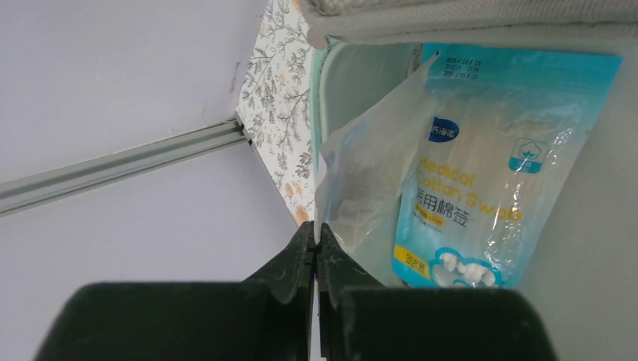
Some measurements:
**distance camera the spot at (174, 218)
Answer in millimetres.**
467 mm.

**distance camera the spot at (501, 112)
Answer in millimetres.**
164 mm.

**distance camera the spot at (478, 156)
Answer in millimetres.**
178 mm.

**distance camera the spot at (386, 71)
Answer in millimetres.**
186 mm.

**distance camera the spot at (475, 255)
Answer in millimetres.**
194 mm.

